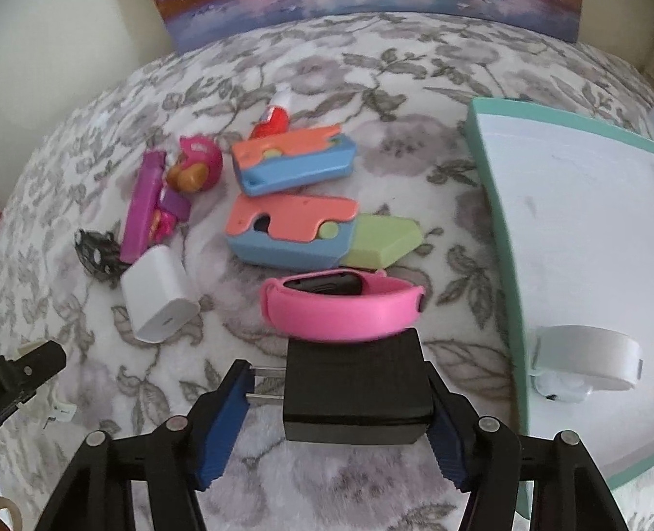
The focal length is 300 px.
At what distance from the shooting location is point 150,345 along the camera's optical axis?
0.161 metres

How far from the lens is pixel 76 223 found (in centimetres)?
22.7

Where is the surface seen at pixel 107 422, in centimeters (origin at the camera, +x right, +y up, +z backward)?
(-15.6, -10.7, -14.5)

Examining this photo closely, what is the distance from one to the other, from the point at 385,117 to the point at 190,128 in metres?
0.171

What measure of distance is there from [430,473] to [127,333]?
202 mm

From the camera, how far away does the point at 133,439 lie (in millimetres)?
64

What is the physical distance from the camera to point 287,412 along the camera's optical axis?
86 mm

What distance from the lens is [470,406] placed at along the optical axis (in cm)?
7.8

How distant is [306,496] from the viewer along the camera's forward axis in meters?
0.115

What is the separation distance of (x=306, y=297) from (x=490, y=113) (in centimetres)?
16.7

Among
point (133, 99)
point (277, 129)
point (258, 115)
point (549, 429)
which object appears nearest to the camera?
point (549, 429)

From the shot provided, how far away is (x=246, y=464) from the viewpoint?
0.414ft

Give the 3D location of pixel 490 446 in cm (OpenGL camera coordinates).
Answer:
(4.4, -4.7, -5.9)

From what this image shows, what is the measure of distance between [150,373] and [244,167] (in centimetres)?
13.5

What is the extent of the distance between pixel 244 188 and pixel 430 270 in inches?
4.15

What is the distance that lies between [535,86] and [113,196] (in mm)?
400

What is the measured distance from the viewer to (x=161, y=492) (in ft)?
0.144

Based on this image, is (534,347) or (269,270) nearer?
(534,347)

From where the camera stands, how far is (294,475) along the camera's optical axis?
0.121 metres

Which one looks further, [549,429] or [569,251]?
[569,251]

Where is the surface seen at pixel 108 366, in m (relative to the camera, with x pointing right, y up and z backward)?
(-0.156, -0.068, -0.161)

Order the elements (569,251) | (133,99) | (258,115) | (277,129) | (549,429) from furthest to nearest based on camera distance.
(133,99), (258,115), (277,129), (569,251), (549,429)

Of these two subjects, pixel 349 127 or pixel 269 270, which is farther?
pixel 349 127
